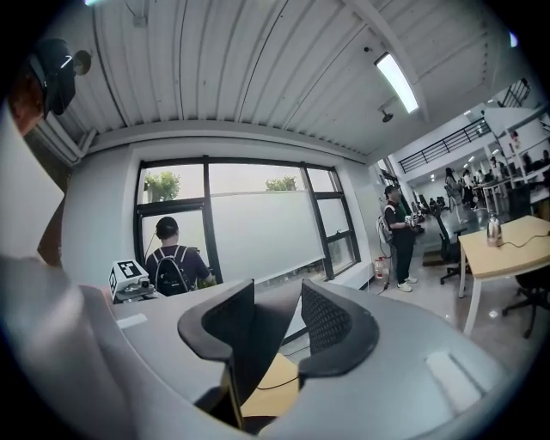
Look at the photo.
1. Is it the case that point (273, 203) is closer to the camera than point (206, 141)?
no
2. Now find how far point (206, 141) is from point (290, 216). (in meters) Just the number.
1.58
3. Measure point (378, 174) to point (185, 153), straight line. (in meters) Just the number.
4.82
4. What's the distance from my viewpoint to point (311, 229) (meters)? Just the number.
2.13
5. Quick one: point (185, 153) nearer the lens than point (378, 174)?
yes
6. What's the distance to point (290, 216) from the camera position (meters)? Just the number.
2.02
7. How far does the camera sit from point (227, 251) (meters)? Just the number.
1.52
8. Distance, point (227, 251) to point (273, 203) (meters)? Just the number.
0.96
